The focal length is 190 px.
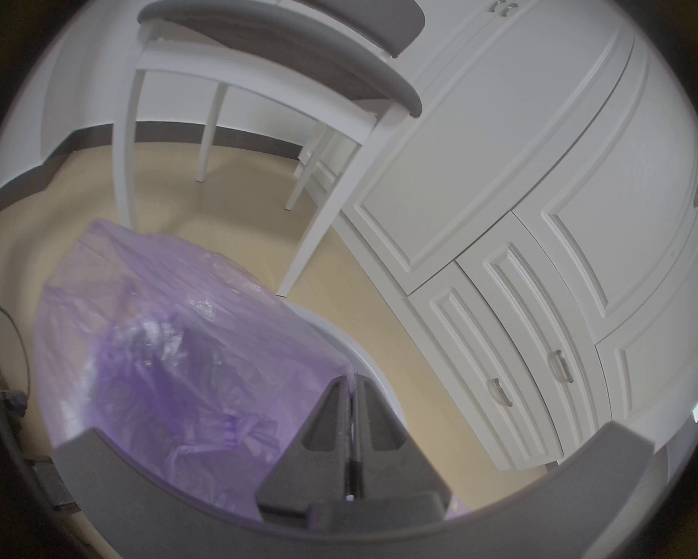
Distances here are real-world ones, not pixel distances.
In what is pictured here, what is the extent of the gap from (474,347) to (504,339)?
8.6cm

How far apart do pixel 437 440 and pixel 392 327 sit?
1.167ft

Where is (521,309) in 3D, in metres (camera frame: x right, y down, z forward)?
(0.408, 0.071, 0.348)

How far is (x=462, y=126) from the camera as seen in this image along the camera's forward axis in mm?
352

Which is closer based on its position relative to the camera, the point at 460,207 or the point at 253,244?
the point at 460,207

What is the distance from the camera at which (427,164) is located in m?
0.440

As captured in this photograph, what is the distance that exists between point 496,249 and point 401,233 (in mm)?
260

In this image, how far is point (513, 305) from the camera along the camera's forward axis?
14.17 inches

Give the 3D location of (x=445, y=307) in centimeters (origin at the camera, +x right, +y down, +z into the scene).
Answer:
(26.6, 7.7, 48.7)

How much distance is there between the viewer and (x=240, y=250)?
0.428 metres

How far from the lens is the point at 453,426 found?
1.446 ft

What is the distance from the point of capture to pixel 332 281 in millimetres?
548

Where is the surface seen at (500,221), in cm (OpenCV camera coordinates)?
(34.9, -13.6, 35.3)

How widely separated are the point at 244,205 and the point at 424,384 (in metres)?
0.782

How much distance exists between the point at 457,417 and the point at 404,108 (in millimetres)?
763

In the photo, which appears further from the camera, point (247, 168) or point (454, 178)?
point (247, 168)

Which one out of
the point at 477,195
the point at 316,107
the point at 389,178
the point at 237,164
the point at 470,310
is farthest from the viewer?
the point at 237,164

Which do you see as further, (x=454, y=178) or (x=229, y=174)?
(x=229, y=174)

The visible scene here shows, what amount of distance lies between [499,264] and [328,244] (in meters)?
0.516

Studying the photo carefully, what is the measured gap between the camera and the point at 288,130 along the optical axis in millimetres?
807

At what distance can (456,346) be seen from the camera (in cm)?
47.6

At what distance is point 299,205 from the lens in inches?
27.75

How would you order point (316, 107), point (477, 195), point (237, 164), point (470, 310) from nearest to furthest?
1. point (316, 107)
2. point (477, 195)
3. point (470, 310)
4. point (237, 164)
